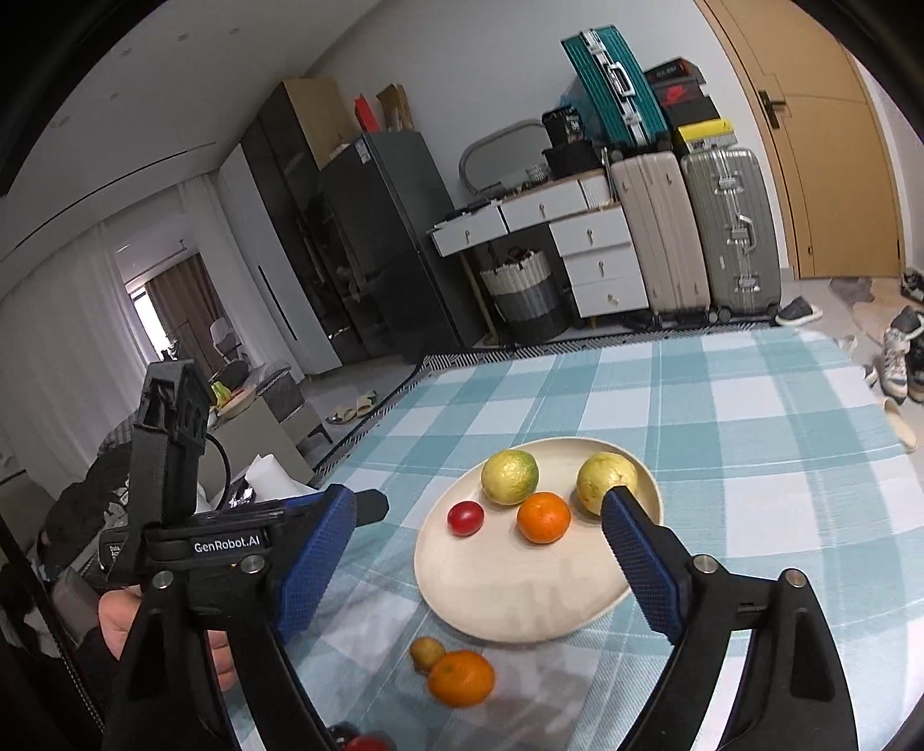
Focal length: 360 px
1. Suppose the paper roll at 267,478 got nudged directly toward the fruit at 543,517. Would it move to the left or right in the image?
right
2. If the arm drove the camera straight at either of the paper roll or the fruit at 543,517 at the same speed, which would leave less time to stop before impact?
the fruit
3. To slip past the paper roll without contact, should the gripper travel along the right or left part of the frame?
right
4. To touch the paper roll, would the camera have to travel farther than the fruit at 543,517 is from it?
yes
